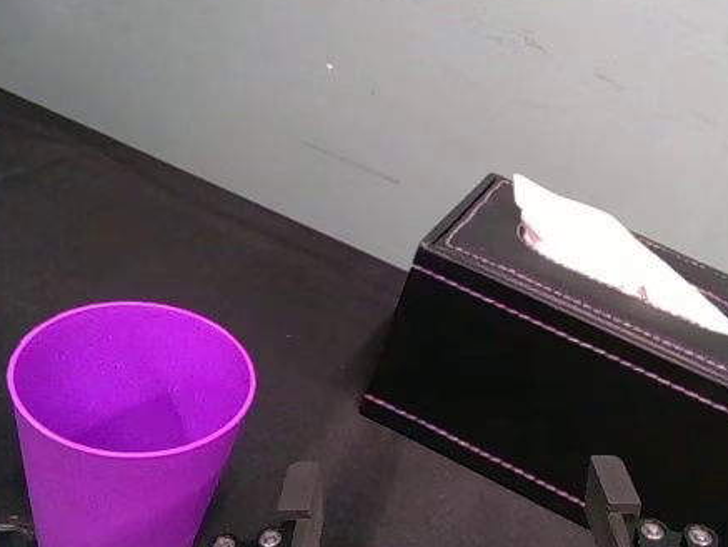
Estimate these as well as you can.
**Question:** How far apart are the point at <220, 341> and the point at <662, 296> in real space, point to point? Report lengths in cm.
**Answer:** 19.5

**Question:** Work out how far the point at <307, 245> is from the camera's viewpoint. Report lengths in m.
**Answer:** 0.436

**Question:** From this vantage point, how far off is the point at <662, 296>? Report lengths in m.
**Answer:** 0.286

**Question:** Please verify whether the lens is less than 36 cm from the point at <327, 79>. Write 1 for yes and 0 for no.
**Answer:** 0

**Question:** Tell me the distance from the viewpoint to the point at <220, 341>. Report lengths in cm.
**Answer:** 20.9

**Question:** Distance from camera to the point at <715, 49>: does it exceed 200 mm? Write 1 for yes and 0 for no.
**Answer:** 1

